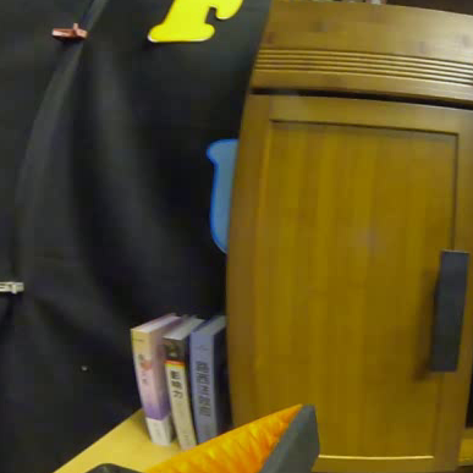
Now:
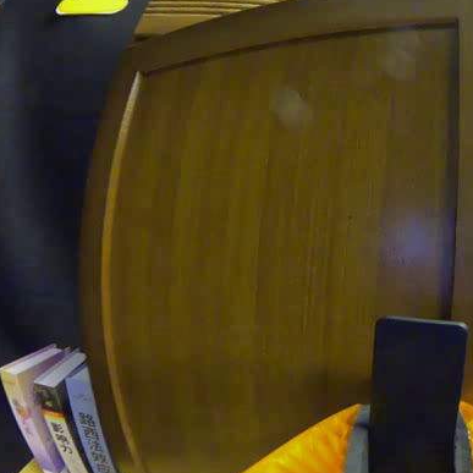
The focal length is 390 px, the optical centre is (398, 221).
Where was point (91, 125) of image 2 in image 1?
[197, 137]
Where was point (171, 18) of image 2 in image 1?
[278, 74]
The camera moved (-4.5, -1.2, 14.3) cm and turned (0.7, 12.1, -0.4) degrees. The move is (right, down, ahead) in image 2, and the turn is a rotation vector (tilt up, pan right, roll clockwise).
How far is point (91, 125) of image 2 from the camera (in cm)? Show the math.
Match in image 1: (197, 137)
Lens distortion: too large to triangulate
Depth by eye ≈ 53.6 cm
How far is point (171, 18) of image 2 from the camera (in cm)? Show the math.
Match in image 1: (278, 74)
Lens distortion: too large to triangulate
Depth by eye ≈ 22.5 cm
